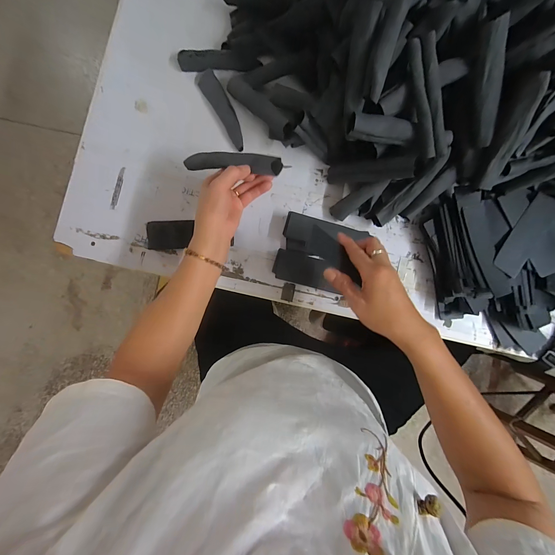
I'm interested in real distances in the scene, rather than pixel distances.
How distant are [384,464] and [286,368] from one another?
157 millimetres

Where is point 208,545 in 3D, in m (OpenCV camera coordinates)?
(-0.043, 0.165, 0.163)

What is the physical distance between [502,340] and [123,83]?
2.722 feet

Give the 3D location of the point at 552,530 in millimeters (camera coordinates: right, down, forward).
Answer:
(280, 257, 270)

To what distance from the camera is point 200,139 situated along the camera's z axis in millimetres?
489

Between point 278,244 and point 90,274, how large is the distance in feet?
3.87

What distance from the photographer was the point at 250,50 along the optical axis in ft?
1.60

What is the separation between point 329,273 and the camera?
0.34 metres

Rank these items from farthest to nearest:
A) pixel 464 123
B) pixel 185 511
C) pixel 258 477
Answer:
pixel 464 123 > pixel 258 477 > pixel 185 511

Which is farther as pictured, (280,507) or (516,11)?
(516,11)

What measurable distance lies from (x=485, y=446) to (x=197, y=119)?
2.109 feet

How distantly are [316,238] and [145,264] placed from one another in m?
0.32

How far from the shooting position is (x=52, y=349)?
1.23 metres

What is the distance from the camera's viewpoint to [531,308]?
44.0 centimetres

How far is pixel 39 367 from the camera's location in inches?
49.87

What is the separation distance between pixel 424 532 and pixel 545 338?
46.4 centimetres

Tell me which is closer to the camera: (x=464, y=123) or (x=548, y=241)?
(x=464, y=123)

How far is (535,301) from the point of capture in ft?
1.44

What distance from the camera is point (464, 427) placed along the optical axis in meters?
0.30

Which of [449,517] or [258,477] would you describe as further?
[449,517]

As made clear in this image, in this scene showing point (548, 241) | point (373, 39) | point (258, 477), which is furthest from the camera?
point (548, 241)

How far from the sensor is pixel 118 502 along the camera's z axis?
0.609 ft

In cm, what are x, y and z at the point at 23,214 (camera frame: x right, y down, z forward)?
(-113.8, -28.4, 118.9)
